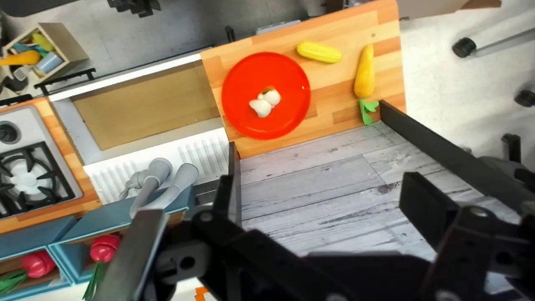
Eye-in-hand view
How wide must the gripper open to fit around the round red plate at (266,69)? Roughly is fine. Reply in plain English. About 175 mm, judging by the image.
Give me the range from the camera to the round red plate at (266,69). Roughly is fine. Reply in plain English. It's 588 mm away.
